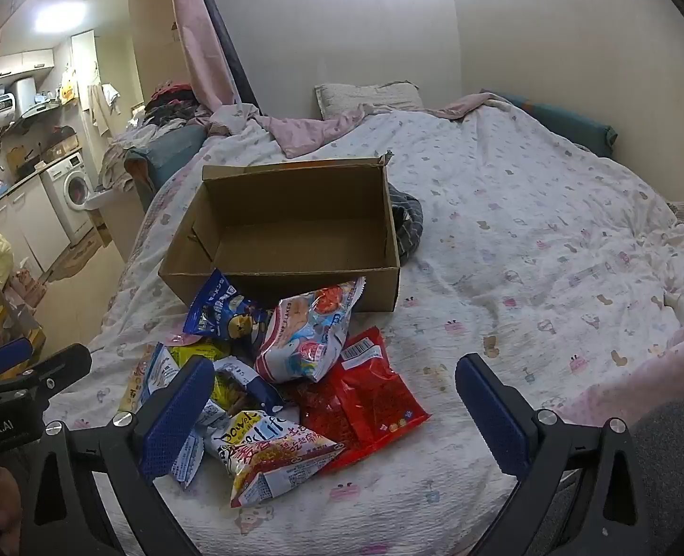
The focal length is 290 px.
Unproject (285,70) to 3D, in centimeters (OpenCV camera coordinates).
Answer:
(-33.9, -125.5, 142.0)

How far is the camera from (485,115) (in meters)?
0.972

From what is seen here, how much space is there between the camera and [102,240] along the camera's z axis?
2.973ft

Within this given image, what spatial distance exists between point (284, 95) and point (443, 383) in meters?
1.802

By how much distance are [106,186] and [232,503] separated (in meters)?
1.091

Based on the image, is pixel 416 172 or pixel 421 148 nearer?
pixel 416 172

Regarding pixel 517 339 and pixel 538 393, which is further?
pixel 517 339

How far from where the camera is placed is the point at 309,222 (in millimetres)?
473

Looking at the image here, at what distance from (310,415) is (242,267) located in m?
0.272

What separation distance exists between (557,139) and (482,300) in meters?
0.891

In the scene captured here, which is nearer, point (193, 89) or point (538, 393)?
point (538, 393)

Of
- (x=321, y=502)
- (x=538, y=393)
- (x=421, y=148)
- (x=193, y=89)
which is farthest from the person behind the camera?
(x=193, y=89)

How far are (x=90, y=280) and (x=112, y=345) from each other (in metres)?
1.684

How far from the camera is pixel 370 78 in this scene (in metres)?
1.508

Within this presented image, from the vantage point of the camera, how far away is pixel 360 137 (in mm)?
906

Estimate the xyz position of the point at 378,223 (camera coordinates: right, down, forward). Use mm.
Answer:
(58, -87, 457)

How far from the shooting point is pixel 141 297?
1.336 ft

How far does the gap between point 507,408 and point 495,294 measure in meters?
0.306

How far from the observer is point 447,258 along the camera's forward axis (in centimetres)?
41.4

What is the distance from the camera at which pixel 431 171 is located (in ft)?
2.154

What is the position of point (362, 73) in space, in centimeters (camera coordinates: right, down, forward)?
(13.5, -126.7, 148.7)

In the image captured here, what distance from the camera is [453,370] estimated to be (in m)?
0.260

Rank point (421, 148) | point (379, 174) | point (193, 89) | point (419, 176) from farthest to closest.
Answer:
point (193, 89) > point (421, 148) > point (419, 176) > point (379, 174)
